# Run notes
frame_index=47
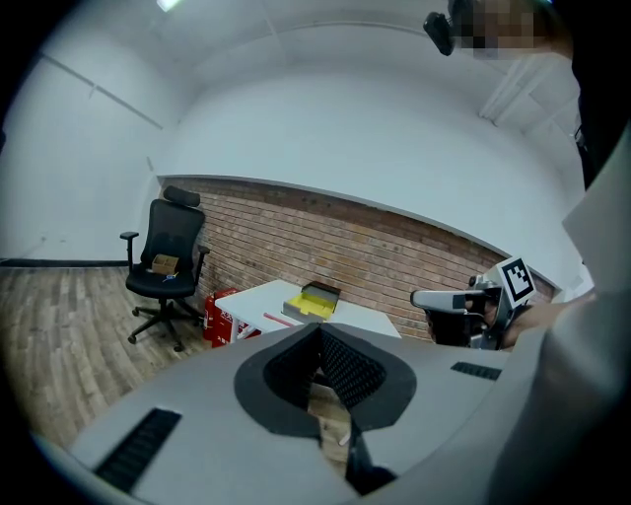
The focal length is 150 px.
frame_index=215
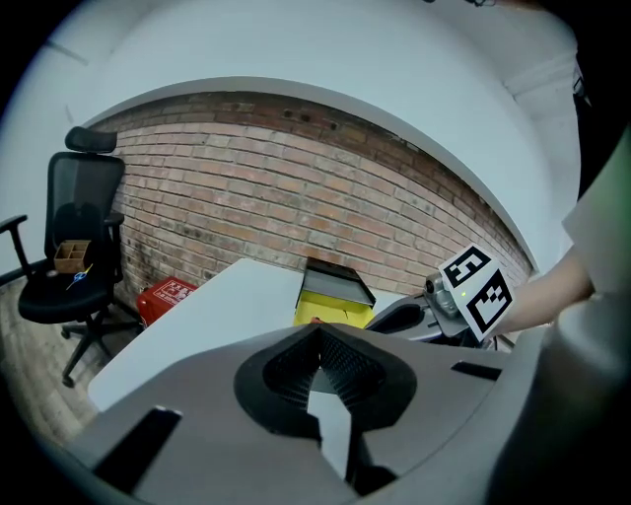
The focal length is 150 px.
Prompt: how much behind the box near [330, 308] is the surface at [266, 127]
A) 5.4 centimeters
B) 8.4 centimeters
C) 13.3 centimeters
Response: B

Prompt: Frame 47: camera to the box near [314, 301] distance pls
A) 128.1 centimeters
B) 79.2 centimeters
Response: B

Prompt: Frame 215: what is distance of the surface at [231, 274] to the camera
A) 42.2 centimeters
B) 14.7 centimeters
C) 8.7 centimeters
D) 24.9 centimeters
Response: A

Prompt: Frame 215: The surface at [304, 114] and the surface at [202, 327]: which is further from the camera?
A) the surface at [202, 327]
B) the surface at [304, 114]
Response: B

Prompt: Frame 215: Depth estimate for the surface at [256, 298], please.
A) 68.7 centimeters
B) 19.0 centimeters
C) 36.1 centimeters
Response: C

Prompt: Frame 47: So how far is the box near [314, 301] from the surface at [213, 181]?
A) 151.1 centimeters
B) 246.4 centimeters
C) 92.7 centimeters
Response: A

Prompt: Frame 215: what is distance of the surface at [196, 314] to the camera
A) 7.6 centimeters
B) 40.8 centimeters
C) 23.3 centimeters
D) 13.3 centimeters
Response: C

